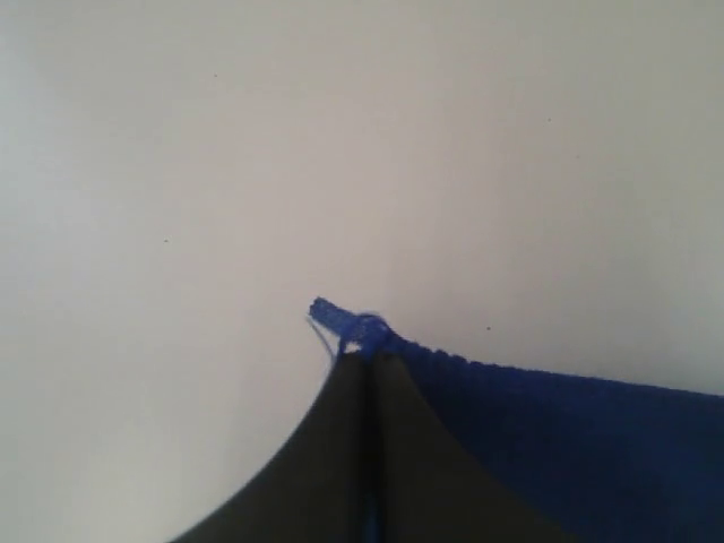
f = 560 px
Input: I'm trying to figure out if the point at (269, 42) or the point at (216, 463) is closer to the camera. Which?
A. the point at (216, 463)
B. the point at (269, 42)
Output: A.
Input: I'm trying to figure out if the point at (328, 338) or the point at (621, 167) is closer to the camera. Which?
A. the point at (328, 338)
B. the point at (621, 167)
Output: A.
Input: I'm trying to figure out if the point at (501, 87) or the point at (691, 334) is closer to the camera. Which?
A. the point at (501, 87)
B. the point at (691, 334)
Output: B.
